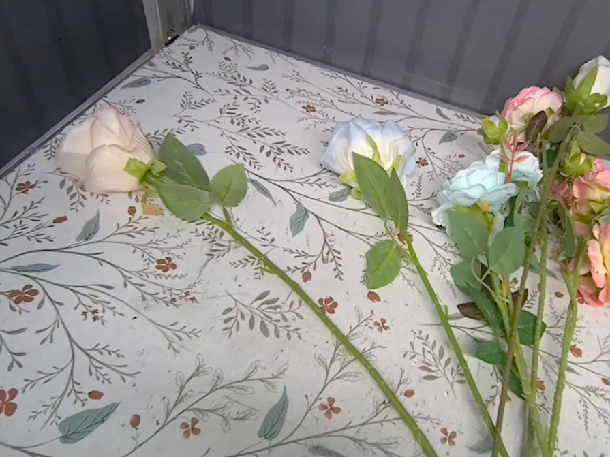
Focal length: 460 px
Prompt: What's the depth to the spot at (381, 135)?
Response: Approximately 42.1 cm.

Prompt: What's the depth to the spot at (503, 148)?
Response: Approximately 41.5 cm.

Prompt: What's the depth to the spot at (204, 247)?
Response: Approximately 39.7 cm.

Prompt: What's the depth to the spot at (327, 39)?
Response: Approximately 63.6 cm.

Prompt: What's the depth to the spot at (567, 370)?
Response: Approximately 33.1 cm.

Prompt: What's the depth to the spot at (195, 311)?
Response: Approximately 35.5 cm.

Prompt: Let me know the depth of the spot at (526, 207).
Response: The camera is 37.5 cm from the spot at (526, 207).

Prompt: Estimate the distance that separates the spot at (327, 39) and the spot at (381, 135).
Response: About 26.8 cm, straight-line.

